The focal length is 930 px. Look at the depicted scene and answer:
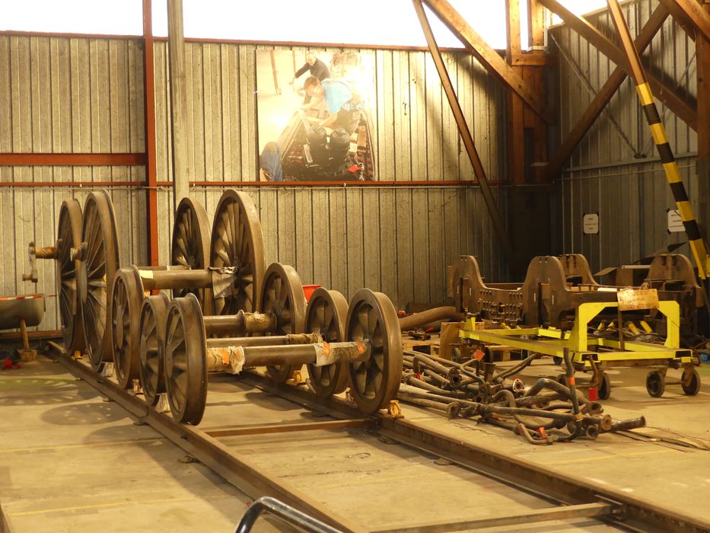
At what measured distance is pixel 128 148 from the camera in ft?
52.6

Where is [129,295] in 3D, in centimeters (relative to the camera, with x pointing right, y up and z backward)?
(-212, -27, -873)

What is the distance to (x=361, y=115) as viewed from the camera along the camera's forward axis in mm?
17094

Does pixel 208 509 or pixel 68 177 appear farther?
pixel 68 177

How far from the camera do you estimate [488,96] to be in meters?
18.0

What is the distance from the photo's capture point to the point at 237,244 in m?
10.8

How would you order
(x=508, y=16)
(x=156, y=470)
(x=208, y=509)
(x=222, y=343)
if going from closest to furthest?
(x=208, y=509) < (x=156, y=470) < (x=222, y=343) < (x=508, y=16)

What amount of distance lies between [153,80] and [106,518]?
39.1 ft

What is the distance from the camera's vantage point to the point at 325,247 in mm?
16969

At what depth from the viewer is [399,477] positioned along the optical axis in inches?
242

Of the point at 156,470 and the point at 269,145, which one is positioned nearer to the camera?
the point at 156,470

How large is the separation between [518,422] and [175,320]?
2.90m

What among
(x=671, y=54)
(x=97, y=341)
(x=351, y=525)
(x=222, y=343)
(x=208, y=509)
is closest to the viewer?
(x=351, y=525)

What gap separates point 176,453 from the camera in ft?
22.8

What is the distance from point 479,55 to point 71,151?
24.3 ft

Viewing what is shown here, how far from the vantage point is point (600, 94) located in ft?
51.8

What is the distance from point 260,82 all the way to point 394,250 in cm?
393

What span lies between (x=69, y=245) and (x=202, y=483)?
669 centimetres

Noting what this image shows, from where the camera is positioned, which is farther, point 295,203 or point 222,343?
point 295,203

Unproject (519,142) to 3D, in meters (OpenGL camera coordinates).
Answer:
(3.13, 2.37, -17.66)

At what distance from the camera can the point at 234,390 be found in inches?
408

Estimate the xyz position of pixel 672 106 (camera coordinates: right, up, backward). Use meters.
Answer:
(4.74, 2.38, -13.87)

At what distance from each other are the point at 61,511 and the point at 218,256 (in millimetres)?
6037
